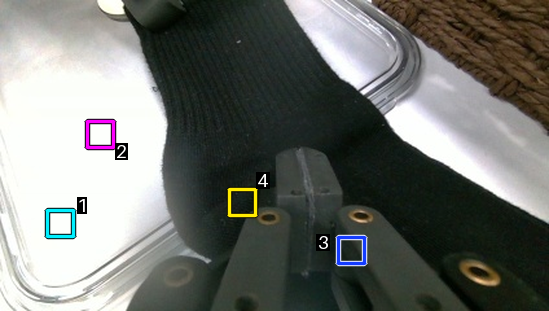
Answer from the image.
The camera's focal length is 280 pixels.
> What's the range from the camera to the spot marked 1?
Around 11.3 cm
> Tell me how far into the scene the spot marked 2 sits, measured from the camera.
Around 13.1 cm
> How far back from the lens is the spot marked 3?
Around 5.4 cm
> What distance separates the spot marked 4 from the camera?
Around 8.7 cm
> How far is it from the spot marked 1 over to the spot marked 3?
Around 11.8 cm
